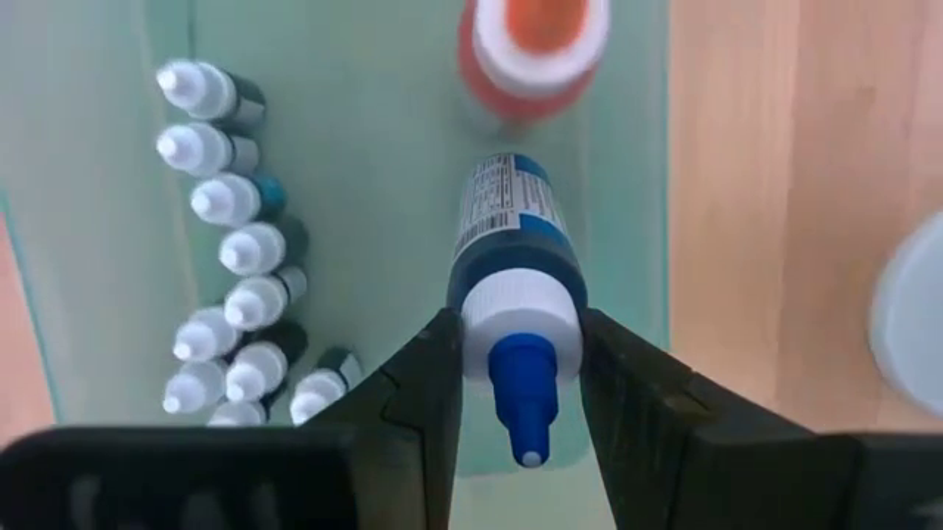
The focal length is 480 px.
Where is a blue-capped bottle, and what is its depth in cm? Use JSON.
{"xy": [516, 281], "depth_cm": 10.1}
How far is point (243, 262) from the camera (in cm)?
15.8
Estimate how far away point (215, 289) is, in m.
0.201
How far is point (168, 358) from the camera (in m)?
0.206
